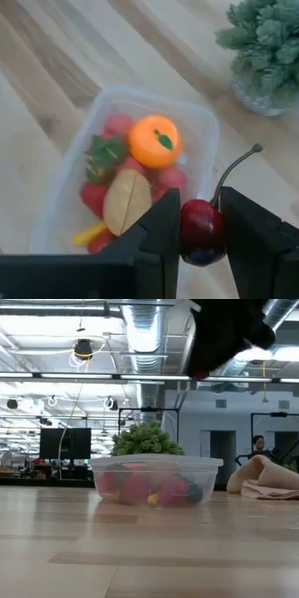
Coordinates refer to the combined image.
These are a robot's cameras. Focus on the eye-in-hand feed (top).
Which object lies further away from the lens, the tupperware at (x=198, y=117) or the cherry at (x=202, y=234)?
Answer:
the tupperware
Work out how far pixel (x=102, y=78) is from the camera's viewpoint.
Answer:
roughly 340 mm
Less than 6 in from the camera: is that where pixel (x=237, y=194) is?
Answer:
yes
